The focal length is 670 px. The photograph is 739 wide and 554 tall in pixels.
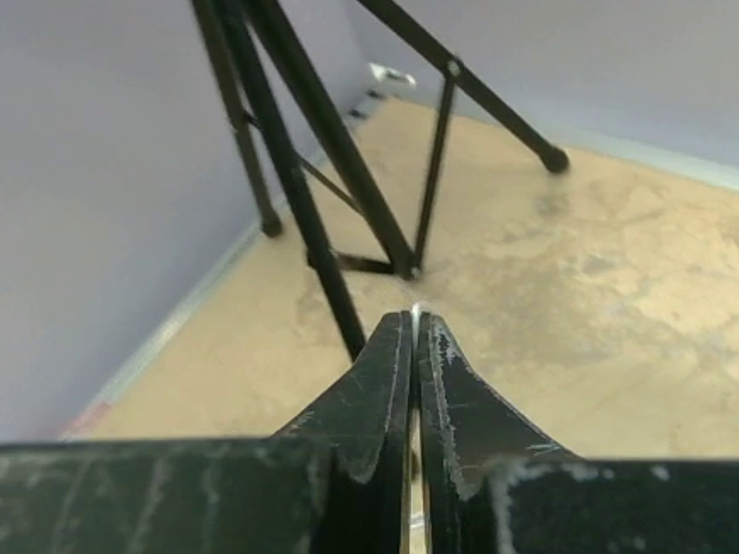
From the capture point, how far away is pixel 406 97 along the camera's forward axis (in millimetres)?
646

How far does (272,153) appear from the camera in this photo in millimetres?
318

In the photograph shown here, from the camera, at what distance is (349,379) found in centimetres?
10.3

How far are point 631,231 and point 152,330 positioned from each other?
421mm

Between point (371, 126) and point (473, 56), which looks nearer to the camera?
point (473, 56)

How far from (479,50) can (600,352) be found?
0.292 m

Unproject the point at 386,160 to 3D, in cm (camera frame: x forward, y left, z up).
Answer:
(59.7, -1.6, 10.4)

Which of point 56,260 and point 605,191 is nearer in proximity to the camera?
point 605,191

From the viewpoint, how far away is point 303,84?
0.346 metres

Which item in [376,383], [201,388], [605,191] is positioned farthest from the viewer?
[201,388]

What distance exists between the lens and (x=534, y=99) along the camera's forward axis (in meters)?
0.558

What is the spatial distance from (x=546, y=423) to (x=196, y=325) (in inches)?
11.78

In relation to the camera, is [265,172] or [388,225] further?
[265,172]

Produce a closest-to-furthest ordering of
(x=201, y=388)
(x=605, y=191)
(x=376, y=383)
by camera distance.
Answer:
(x=376, y=383) → (x=605, y=191) → (x=201, y=388)

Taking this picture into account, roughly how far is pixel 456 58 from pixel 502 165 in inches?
6.24

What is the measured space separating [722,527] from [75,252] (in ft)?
1.884

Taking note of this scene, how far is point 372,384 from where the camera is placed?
0.329 feet

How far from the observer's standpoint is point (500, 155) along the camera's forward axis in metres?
0.544

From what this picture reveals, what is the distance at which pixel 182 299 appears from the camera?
61.5 centimetres

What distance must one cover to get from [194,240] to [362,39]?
265 mm

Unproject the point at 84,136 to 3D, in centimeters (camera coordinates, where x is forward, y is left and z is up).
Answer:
(51.9, 21.6, 10.7)

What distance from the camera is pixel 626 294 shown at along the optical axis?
432 millimetres

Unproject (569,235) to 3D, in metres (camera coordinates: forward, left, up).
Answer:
(0.475, -0.146, 0.030)
